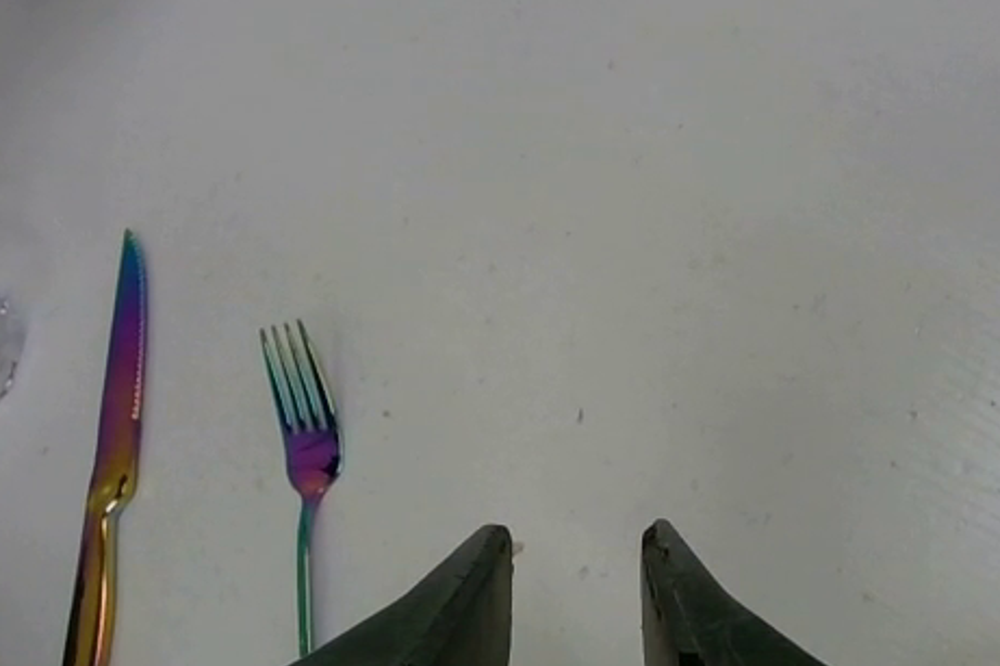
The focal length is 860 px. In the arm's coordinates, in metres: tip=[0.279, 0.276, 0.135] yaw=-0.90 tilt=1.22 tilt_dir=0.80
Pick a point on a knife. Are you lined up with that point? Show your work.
Knife: at (120, 408)
Going straight down, the gripper lands at: (713, 612)
Error right in the picture ≈ -0.234 m
Error up in the picture ≈ 0.089 m
Picture right, in the arm's axes = (cos(yaw), sin(yaw)) = (cos(-0.90), sin(-0.90)) = (0.622, -0.783)
Picture up, in the arm's axes = (-sin(yaw), cos(yaw)) = (0.783, 0.622)
Move = error right · picture right + error up · picture up = -0.234 · (0.622, -0.783) + 0.089 · (0.783, 0.622) = (-0.076, 0.239) m
New position = tip + move = (0.279, 0.276) + (-0.076, 0.239) = (0.203, 0.515) m
Distance to move = √((-0.076)² + 0.239²) = 0.251 m
Lined up (within 0.02 m)? 0.251 ≥ 0.02, so no
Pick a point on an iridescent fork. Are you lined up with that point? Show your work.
Iridescent fork: at (304, 404)
Going straight down, the gripper lands at: (713, 612)
Error right in the picture ≈ -0.145 m
Error up in the picture ≈ 0.079 m
Picture right, in the arm's axes = (cos(yaw), sin(yaw)) = (cos(-0.90), sin(-0.90)) = (0.622, -0.783)
Picture up, in the arm's axes = (-sin(yaw), cos(yaw)) = (0.783, 0.622)
Move = error right · picture right + error up · picture up = -0.145 · (0.622, -0.783) + 0.079 · (0.783, 0.622) = (-0.028, 0.163) m
New position = tip + move = (0.279, 0.276) + (-0.028, 0.163) = (0.251, 0.439) m
Distance to move = √((-0.028)² + 0.163²) = 0.165 m
Lined up (within 0.02 m)? 0.165 ≥ 0.02, so no
